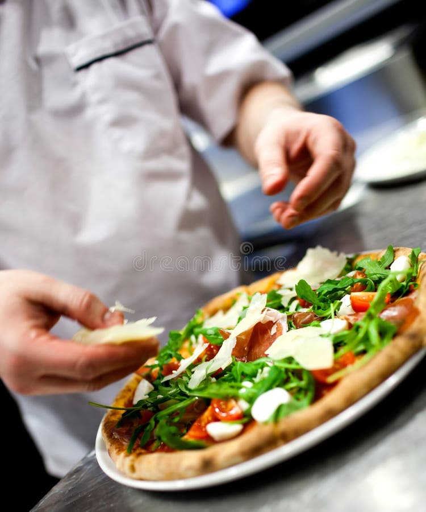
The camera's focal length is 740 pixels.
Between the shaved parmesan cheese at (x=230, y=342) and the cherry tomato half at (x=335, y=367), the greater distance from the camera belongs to the shaved parmesan cheese.
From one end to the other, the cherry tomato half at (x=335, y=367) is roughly 0.03 m.
